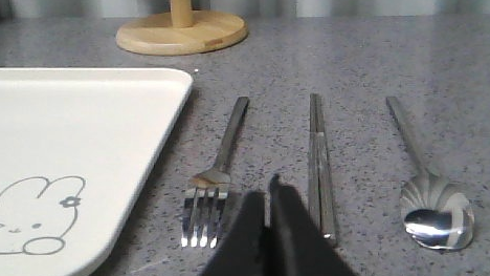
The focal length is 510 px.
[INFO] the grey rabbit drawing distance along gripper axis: 13.8 cm
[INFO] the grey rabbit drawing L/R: left
